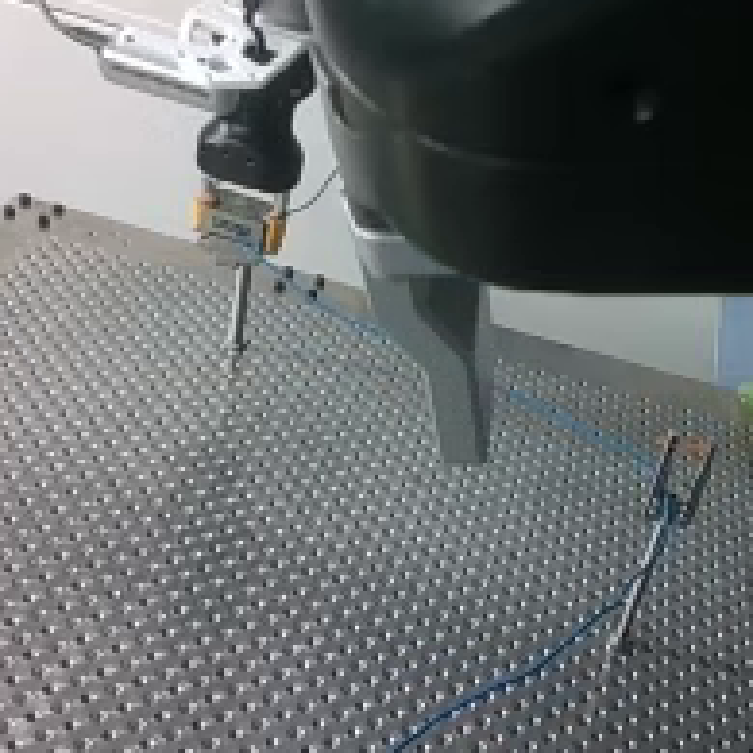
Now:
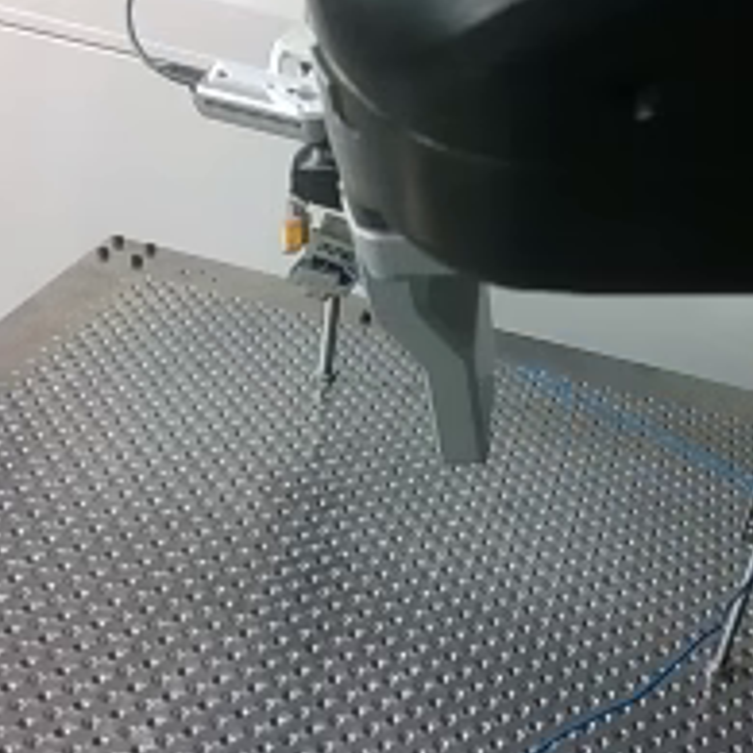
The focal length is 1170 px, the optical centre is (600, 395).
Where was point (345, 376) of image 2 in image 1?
[256, 345]
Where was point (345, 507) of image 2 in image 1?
[252, 478]
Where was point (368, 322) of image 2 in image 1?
[282, 292]
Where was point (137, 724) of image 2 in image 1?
[32, 689]
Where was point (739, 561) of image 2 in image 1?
[643, 539]
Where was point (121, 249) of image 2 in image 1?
[28, 208]
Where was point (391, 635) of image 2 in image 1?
[295, 606]
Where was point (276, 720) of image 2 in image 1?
[175, 688]
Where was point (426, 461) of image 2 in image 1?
[337, 434]
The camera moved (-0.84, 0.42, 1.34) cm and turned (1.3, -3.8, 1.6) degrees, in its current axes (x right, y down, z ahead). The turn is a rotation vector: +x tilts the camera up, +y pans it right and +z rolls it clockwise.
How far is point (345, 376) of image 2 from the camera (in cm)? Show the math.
In image 1: (256, 345)
Lens distortion: small
Corrected for the turn = (256, 345) rotated by (-1.3, 3.8, -1.6) degrees = (338, 381)
Shift in x = 338 − 345 = -7 px, too small to triangulate
Depth by eye ≈ 97.4 cm
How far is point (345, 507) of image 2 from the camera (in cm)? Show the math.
In image 1: (252, 478)
Lens distortion: small
Corrected for the turn = (252, 478) rotated by (-1.3, 3.8, -1.6) degrees = (337, 512)
Shift in x = 337 − 345 = -8 px, too small to triangulate
Depth by eye ≈ 82.4 cm
